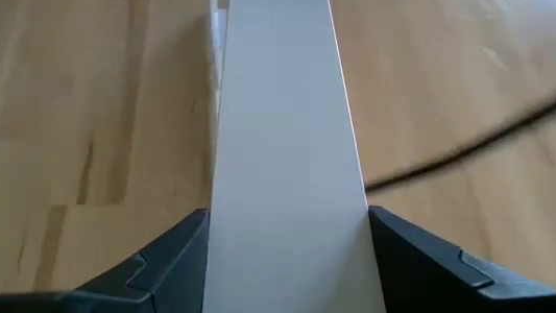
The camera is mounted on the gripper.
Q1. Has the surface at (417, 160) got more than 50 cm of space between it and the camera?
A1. no

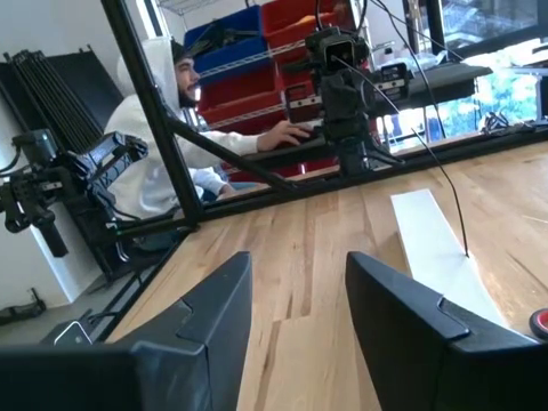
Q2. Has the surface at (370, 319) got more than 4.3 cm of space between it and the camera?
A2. yes

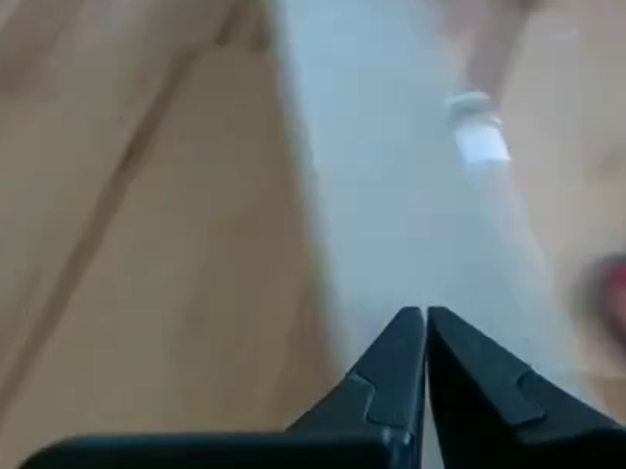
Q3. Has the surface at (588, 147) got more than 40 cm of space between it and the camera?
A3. no

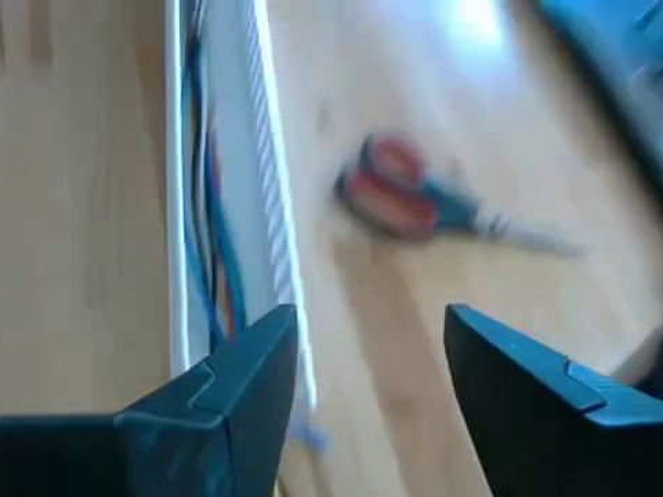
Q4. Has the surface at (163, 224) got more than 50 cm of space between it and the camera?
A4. no

